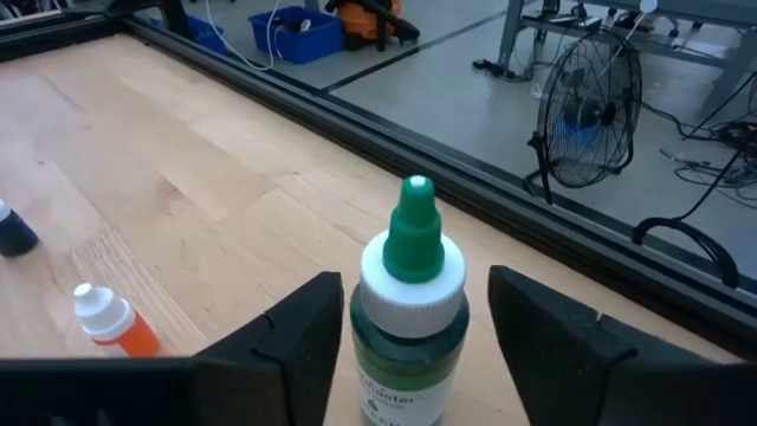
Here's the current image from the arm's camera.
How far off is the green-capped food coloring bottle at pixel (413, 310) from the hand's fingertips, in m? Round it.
0.02
